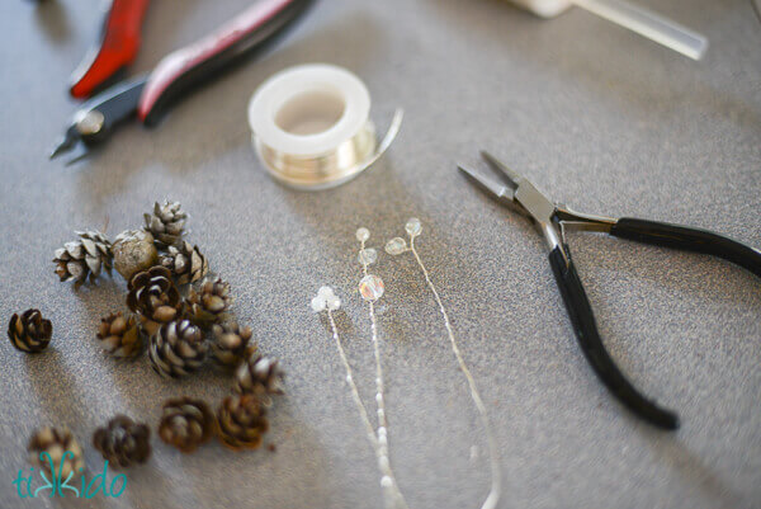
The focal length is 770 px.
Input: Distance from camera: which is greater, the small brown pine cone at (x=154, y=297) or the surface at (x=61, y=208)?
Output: The surface at (x=61, y=208).
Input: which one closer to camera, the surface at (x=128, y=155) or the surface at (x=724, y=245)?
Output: The surface at (x=724, y=245).
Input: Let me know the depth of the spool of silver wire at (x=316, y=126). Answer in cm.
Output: 27.9 cm.
